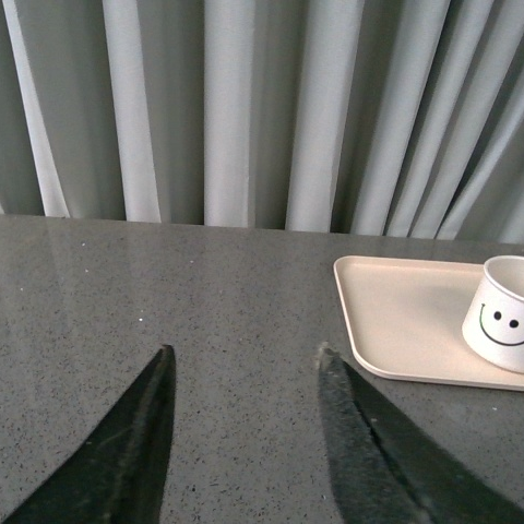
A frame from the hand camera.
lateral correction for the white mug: right
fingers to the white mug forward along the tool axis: 24.4 centimetres
